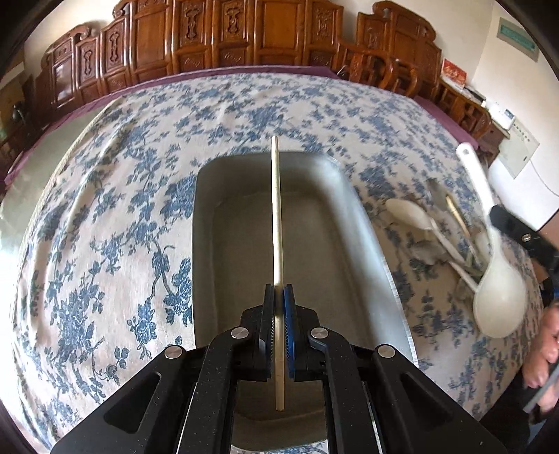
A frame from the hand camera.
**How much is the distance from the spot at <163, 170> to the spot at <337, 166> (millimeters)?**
206 millimeters

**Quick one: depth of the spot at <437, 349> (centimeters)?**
14.6 centimeters

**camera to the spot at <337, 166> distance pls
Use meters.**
0.178 meters

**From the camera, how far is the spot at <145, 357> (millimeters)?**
128 millimeters

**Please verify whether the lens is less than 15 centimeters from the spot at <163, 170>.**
no

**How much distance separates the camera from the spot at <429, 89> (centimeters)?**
96.1 centimeters

